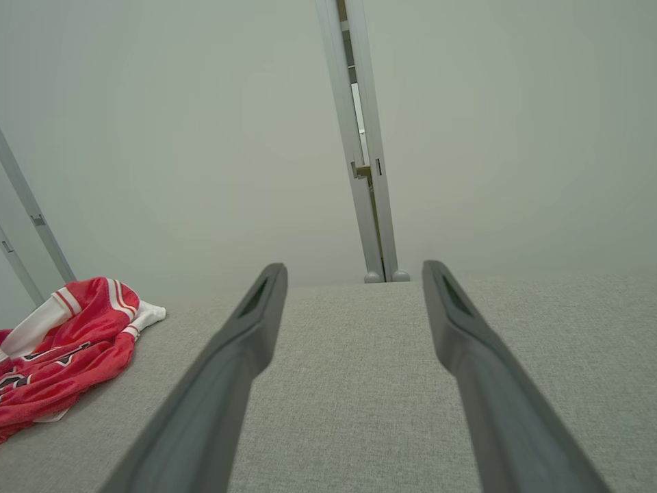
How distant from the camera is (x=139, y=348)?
0.453 meters

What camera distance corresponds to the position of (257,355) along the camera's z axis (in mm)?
86

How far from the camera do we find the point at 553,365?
282mm

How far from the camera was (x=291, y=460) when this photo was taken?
0.838ft

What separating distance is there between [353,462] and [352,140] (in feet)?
1.960

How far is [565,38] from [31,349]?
3.045ft

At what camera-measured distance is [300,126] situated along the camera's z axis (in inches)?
28.36

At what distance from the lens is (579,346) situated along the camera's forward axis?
296 mm

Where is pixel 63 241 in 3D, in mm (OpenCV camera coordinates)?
(-829, -16, 1076)

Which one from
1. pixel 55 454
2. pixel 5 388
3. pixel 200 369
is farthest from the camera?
pixel 5 388

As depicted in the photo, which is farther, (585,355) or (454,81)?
(454,81)

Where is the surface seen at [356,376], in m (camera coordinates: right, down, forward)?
(0.027, 0.123, 0.319)

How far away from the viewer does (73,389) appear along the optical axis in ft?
1.169

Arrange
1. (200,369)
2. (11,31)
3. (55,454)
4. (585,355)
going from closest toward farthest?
(200,369) → (585,355) → (55,454) → (11,31)

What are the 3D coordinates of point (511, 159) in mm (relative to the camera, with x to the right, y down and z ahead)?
(351, -166, 628)

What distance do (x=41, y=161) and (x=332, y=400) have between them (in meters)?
1.126

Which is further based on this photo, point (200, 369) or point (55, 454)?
point (55, 454)

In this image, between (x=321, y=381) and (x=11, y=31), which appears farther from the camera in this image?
(x=11, y=31)

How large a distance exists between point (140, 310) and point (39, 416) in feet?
0.623

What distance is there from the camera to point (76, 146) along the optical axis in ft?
2.992

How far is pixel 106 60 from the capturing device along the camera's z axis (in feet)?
2.581

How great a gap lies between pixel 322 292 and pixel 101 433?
0.298 metres

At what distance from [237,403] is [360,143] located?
0.683 m
